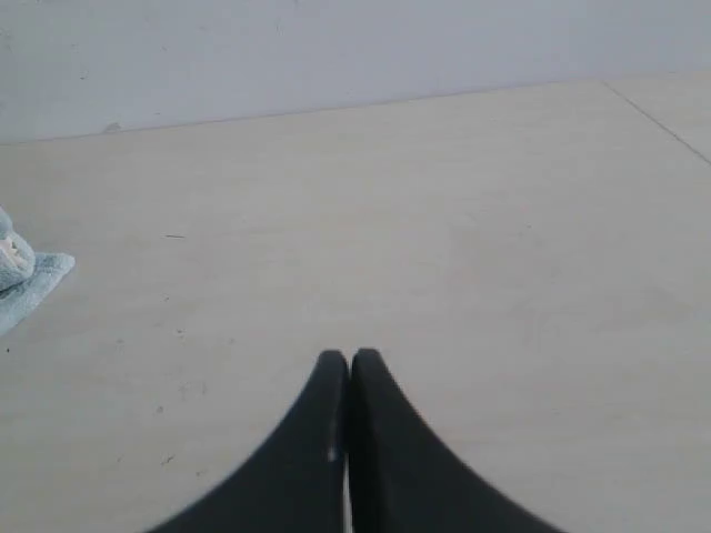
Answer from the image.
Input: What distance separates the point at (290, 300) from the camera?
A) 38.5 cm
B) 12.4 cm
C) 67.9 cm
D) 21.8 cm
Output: A
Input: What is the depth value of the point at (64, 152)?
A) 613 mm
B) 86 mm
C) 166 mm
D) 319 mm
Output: A
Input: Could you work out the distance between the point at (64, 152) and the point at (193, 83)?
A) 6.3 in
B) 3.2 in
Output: A
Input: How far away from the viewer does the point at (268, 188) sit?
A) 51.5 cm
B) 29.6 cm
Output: A
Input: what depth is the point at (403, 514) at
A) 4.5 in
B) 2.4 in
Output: B
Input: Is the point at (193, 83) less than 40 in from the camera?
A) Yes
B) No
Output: A
